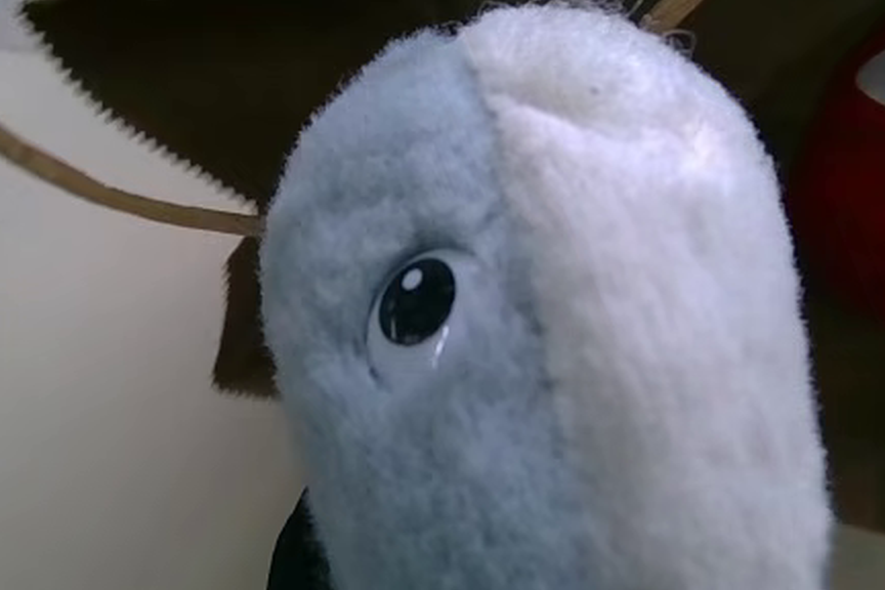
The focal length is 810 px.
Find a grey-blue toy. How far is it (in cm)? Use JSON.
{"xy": [576, 398], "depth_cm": 5.4}
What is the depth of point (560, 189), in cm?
5.7
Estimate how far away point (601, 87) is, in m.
0.061
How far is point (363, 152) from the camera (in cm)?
6.5
